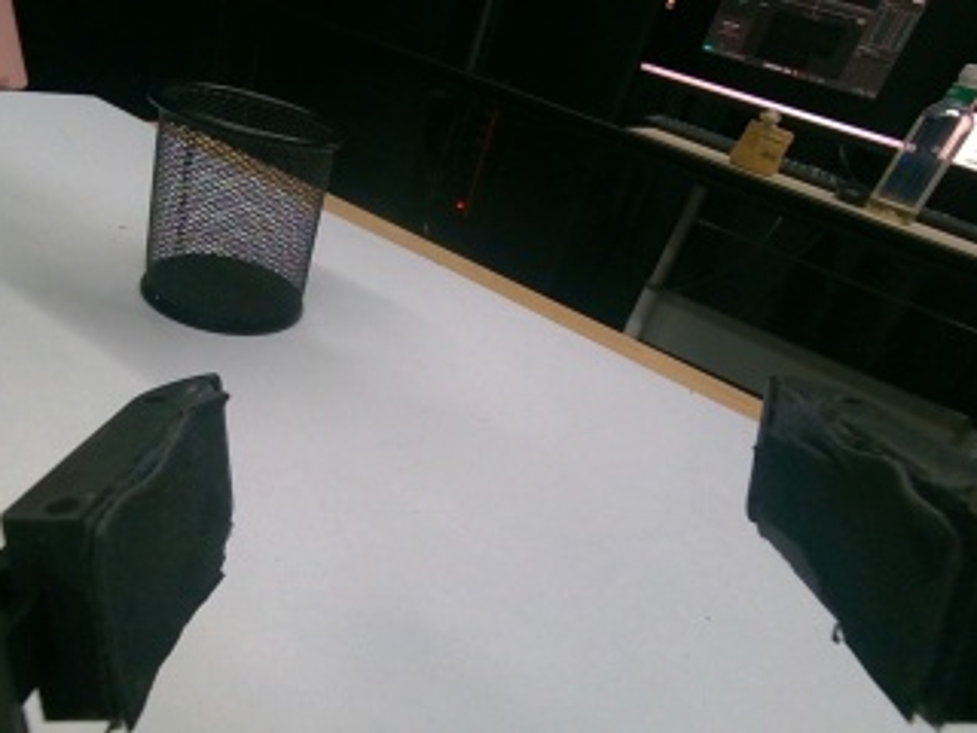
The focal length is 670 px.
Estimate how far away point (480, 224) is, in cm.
187.0
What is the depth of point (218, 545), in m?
0.09
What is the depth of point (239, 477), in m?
0.24
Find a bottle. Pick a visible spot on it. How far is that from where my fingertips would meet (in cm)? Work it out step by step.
Where the fingertips would meet: at (484, 405), depth: about 11.2 cm
Bottle: at (920, 160), depth: about 109.5 cm
Forward = object depth - fingertip depth = 109.5 - 11.2 = 98.3 cm
Right of the fingertips: about 80.3 cm
Down from the fingertips: about -34.9 cm
Distance = sqrt(forward^2 + right^2 + down^2) = sqrt(98.3^2 + 80.3^2 + (-34.9)^2) = 131.6 cm
